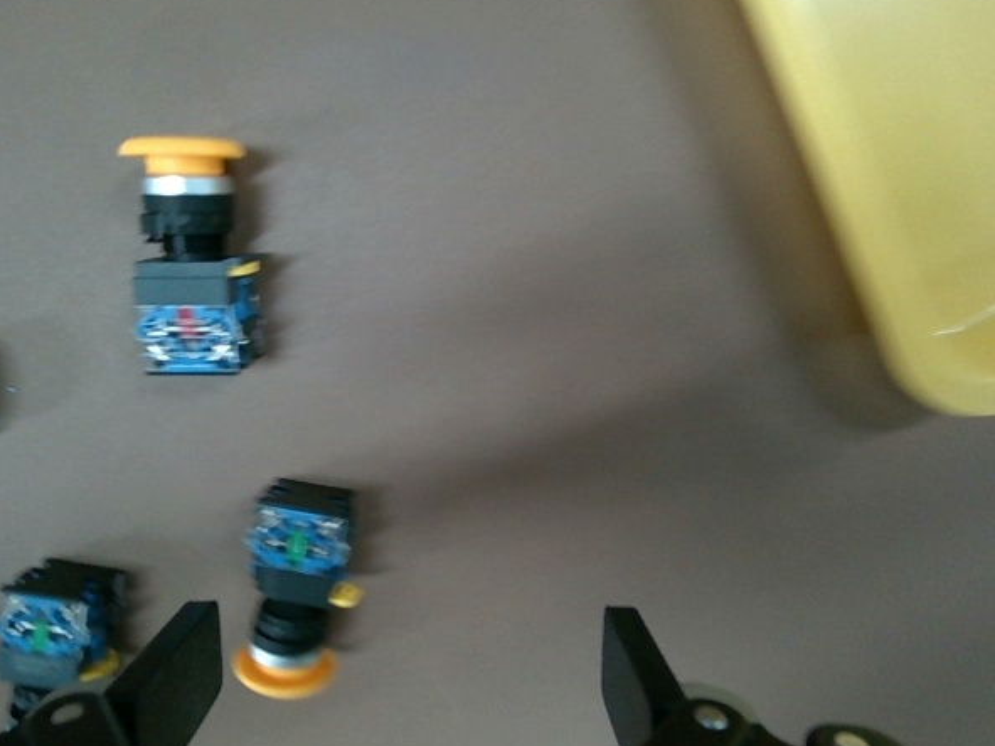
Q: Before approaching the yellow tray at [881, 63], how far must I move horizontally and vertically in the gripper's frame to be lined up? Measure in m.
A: right by 0.161 m and up by 0.164 m
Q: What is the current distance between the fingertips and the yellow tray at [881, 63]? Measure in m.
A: about 0.244 m
